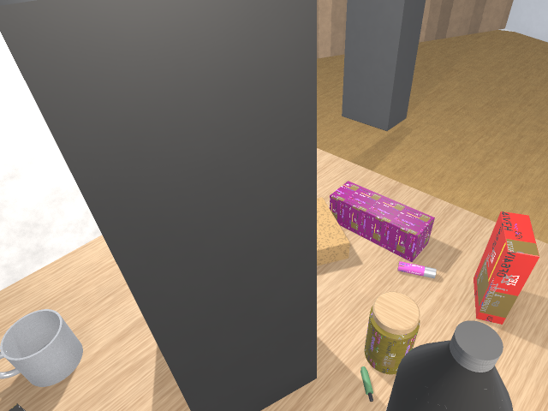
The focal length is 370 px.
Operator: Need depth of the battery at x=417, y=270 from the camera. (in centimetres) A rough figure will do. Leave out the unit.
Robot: 68
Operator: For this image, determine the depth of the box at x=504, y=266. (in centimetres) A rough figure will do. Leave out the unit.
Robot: 53
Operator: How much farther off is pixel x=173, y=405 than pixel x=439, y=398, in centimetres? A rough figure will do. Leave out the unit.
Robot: 27
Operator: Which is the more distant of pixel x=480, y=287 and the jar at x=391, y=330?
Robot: pixel x=480, y=287
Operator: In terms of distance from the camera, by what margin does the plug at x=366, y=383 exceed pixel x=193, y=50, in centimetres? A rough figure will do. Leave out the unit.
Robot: 31
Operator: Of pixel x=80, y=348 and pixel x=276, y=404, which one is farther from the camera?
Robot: pixel x=80, y=348
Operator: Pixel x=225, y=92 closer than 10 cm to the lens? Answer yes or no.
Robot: no
